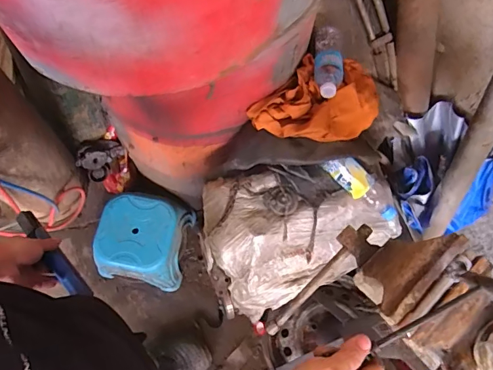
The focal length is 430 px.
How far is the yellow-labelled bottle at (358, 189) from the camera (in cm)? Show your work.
Opposite edges: (331, 160), (393, 219)
Physical size: about 19.9 cm
Apparent size = sqrt((393 - 331)^2 + (219 - 160)^2) = 86 px
Distance from the camera = focal length * physical size / apparent size = 430 * 19.9 / 86 = 99.5 cm
